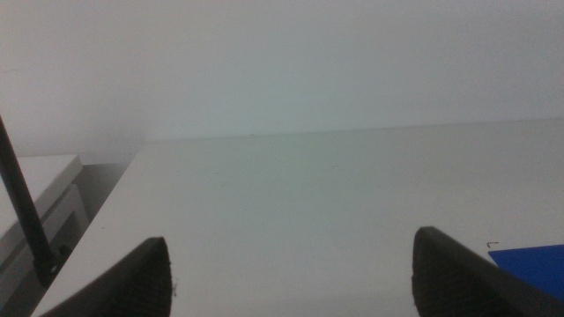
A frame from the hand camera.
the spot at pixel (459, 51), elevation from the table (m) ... 0.121
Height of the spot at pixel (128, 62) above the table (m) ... 0.134
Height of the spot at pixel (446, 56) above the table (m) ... 0.115
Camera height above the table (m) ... 0.254
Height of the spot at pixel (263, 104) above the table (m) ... 0.057
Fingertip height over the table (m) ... 0.173
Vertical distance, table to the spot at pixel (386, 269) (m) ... 0.000
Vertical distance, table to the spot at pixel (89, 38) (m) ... 0.172
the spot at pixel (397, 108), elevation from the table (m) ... 0.037
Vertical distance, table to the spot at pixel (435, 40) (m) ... 0.139
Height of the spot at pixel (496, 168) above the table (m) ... 0.000
